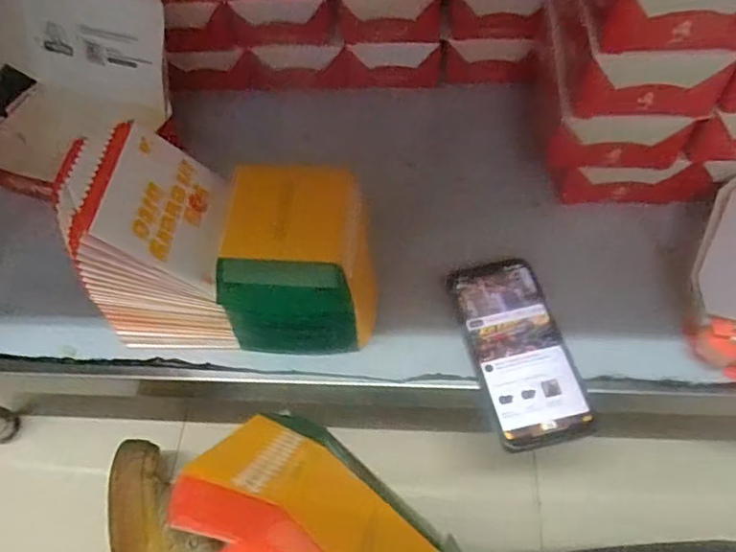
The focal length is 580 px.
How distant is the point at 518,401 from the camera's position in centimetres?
47.8

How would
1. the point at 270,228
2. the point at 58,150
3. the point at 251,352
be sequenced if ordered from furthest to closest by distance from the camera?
the point at 58,150 → the point at 251,352 → the point at 270,228

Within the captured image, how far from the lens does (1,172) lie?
63.3 centimetres

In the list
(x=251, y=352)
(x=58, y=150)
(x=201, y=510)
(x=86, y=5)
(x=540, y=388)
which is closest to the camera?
(x=201, y=510)

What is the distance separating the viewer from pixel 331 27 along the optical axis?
651 millimetres

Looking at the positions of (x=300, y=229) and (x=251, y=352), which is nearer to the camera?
(x=300, y=229)

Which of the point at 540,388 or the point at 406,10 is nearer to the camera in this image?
the point at 540,388

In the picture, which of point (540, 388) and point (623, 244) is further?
point (623, 244)

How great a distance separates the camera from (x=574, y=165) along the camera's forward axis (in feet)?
1.803

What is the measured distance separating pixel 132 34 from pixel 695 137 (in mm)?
549

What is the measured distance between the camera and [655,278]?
0.545 m

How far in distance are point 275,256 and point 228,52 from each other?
36.2 centimetres

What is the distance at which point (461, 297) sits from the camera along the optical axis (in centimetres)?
53.0

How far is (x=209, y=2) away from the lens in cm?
62.9

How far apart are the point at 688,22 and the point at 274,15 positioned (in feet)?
1.374

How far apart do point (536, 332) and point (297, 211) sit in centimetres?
23.5

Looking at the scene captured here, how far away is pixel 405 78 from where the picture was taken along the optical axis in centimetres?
69.3

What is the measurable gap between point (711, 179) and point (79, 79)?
0.685 m

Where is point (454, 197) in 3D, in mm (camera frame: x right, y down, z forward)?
(91, -82, 609)

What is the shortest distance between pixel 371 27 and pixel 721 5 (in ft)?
1.168

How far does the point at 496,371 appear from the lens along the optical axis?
491mm

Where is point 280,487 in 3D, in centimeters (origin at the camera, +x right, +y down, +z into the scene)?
(-4.2, 10.0, 27.5)

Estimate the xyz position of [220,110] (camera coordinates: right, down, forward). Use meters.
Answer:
(-0.176, -0.197, 0.694)
